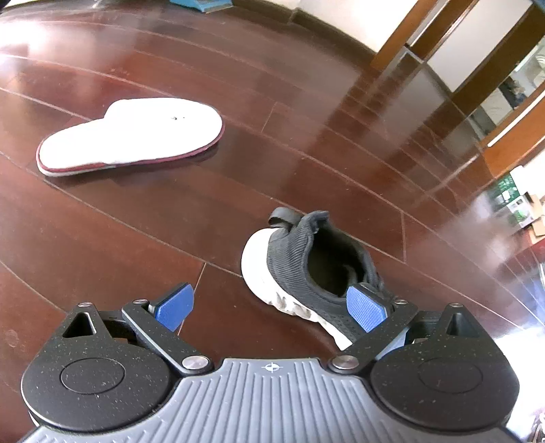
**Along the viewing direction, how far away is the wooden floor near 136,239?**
9.7 inches

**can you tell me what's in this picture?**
a gripper with blue-tipped fingers is over a shiny dark brown wooden floor, with a dark grey shoe with a white sole in front of it and another shoe lying sole up further away.

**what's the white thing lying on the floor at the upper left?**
a shoe, sole facing up

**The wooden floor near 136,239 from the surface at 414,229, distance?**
18.8 inches

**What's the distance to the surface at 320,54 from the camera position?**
28.6 inches

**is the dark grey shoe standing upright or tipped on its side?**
it's tipped over on its side.

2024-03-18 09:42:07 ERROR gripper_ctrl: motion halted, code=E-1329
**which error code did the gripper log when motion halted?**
the logged error code was E-1329.

